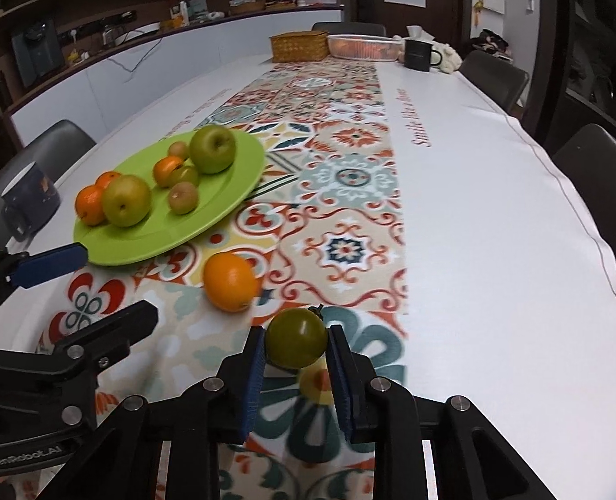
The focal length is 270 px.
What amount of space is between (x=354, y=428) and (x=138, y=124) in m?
0.65

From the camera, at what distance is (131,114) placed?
0.98m

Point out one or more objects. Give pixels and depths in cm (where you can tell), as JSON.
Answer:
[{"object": "dark mug", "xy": [30, 203]}, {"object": "wicker basket", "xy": [298, 47], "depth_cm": 67.9}, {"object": "black mug", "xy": [417, 55], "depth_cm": 60.3}, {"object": "orange", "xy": [230, 282], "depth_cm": 14.8}, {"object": "green plate", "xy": [221, 203], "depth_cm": 21.0}, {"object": "white tray", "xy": [364, 47], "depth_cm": 67.3}]

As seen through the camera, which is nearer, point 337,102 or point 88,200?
point 88,200

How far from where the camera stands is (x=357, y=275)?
17.9cm

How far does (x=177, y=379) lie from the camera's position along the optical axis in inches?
5.31

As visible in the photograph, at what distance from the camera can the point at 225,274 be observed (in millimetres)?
150

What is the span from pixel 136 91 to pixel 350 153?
129.9 cm

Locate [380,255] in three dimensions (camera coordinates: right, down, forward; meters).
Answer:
(0.052, 0.004, 0.189)

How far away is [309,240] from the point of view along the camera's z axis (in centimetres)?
20.1

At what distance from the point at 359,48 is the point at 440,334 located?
879 millimetres

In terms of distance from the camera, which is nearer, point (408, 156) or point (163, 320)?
point (163, 320)

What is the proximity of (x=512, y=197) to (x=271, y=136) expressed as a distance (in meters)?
0.30

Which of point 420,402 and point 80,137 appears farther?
point 80,137

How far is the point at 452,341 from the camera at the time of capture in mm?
143

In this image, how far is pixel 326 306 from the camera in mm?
165

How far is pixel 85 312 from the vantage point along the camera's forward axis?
0.17 meters

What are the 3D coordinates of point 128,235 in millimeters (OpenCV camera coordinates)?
(-166, -15, 212)
